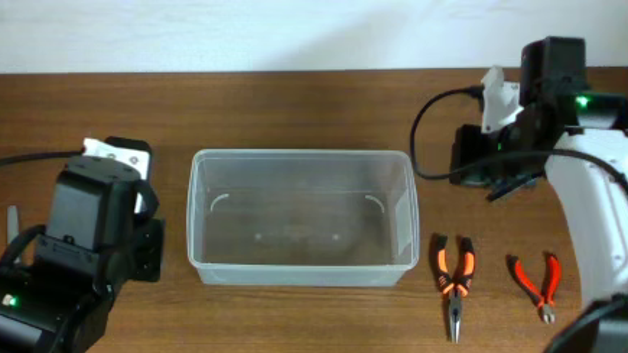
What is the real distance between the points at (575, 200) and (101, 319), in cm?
40.9
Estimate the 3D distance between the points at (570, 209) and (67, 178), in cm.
42.4
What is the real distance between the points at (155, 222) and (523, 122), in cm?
36.7
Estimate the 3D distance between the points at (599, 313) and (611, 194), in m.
0.122
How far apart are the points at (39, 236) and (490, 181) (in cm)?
52.3
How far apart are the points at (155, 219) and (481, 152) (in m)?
0.394
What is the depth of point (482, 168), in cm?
76.3
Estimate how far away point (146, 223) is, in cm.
60.7
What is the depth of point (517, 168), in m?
0.717
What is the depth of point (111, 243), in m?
0.505
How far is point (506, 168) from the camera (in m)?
0.729
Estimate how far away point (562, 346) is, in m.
0.525
